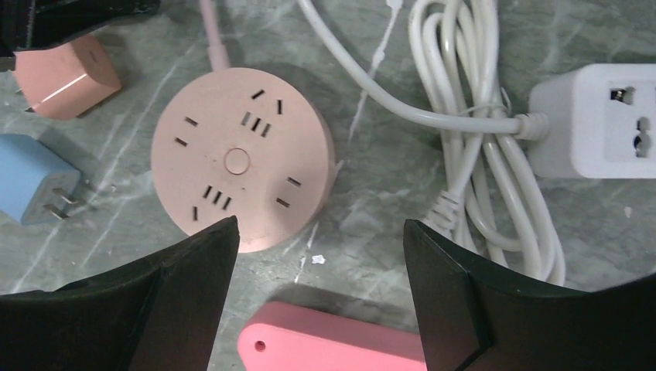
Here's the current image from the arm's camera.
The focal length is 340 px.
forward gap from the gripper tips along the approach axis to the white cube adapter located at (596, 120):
1.2 in
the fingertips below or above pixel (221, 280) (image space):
above
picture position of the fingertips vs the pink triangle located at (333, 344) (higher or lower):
higher
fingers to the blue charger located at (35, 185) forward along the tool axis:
1.7 in
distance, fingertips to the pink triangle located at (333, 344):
2.8 in
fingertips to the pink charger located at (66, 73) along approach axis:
3.5 in
